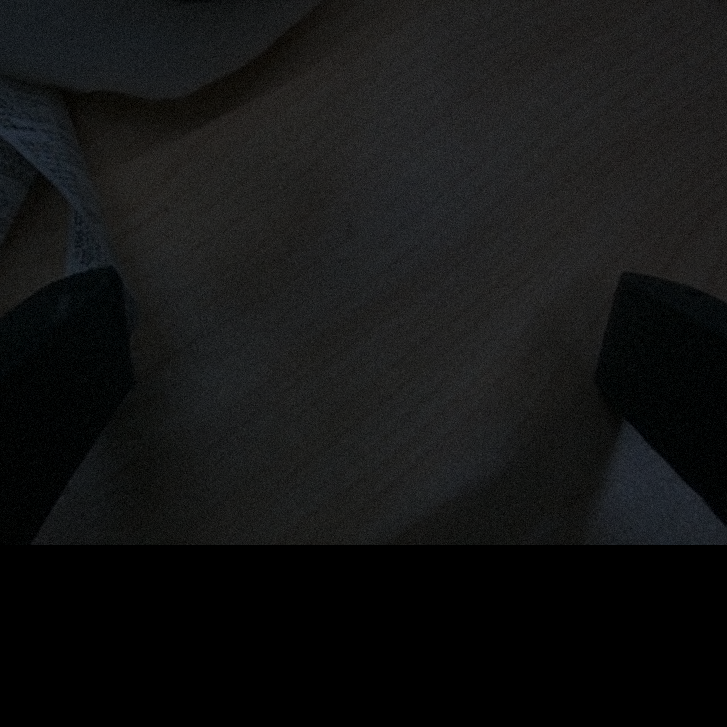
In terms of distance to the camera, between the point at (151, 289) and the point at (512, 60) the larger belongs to the point at (512, 60).
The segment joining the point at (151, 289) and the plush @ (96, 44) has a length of 52 mm.
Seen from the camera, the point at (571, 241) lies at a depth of 116 mm.
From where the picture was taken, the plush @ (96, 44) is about 96 mm away.
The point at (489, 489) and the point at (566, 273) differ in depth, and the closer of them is the point at (489, 489).
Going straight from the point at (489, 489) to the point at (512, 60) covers 109 mm.
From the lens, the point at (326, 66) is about 131 mm away.
